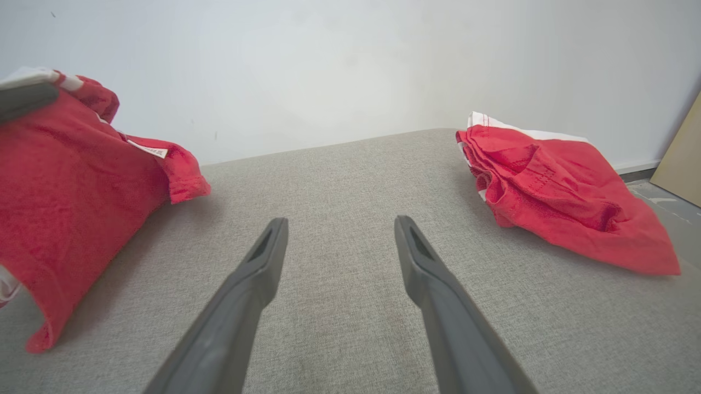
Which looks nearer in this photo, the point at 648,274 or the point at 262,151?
the point at 648,274

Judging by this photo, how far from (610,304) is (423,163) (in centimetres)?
23.2

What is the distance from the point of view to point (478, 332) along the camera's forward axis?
0.06 m

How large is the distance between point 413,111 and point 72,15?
0.65 m

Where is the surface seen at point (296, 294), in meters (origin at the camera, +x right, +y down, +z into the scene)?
(-0.041, 0.057, 0.197)

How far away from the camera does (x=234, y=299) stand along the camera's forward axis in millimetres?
74

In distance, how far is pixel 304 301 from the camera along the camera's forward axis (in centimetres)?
19.2

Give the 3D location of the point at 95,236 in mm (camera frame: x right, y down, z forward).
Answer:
(-201, 14, 201)

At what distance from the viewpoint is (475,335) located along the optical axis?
0.06m

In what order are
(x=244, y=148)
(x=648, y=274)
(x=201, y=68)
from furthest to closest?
(x=244, y=148)
(x=201, y=68)
(x=648, y=274)

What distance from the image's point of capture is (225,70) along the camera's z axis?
0.50 meters

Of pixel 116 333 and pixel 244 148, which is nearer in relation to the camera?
pixel 116 333

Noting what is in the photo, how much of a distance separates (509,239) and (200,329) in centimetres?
24.0

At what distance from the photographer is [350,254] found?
0.738 feet

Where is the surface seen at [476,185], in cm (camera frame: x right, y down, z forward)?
(13.5, -3.5, 28.9)

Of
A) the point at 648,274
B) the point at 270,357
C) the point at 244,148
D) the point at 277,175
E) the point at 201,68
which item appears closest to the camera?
the point at 270,357

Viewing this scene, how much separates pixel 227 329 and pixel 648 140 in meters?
1.20

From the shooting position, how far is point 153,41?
0.46m

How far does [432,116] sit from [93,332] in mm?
660

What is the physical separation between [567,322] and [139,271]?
32.9 cm

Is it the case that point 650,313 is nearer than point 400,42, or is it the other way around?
point 650,313

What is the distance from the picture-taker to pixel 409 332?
173 millimetres

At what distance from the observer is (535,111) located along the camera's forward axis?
65.7cm
